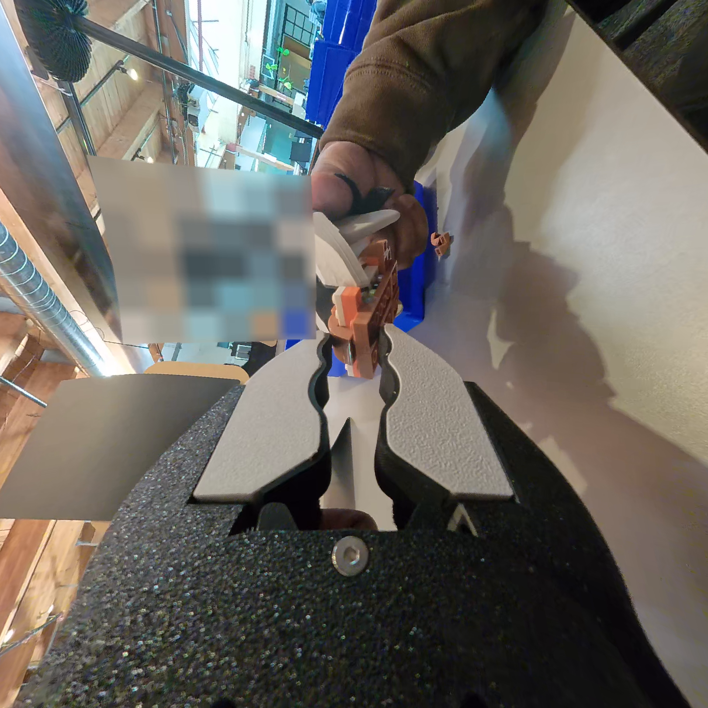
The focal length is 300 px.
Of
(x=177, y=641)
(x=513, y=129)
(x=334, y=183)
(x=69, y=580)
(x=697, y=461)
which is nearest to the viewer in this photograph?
(x=177, y=641)

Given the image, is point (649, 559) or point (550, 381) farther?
point (550, 381)

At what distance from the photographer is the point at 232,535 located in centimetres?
5.7

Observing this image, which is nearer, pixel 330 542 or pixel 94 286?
pixel 330 542

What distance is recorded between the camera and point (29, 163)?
2.056 meters

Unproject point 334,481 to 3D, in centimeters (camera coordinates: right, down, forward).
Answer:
(-3.0, 19.6, 45.7)

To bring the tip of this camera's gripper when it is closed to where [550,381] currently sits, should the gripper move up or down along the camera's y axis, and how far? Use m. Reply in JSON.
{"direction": "down", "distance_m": 0.025}

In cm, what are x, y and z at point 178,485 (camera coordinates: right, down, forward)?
(-3.8, 2.9, 6.5)

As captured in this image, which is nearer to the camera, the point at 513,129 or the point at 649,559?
the point at 649,559

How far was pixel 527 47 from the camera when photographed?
239 mm

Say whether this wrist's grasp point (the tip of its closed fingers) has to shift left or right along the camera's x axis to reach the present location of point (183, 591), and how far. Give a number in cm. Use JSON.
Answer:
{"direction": "left", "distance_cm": 2.5}

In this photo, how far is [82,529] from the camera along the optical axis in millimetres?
4571

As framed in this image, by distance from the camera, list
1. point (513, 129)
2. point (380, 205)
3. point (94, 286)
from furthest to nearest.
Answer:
point (94, 286), point (513, 129), point (380, 205)

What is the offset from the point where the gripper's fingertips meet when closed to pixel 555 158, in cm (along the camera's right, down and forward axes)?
(13.3, -11.9, 5.1)

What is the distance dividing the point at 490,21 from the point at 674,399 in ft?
0.861

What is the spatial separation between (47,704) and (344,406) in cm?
44.7

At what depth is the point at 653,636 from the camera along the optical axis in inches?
4.37

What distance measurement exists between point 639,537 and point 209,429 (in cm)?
16.8

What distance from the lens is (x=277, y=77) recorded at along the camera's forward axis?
482.1cm

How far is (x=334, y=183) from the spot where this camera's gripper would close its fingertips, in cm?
8.7

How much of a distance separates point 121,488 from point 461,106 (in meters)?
0.765

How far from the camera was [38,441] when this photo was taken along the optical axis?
0.624 meters

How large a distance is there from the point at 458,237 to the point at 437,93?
4.29 inches

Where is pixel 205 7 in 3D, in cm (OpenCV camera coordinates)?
(-214.7, -500.4, 428.6)

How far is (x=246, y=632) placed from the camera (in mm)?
42

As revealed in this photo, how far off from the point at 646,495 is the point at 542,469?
0.320ft

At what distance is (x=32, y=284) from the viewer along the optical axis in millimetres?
2328
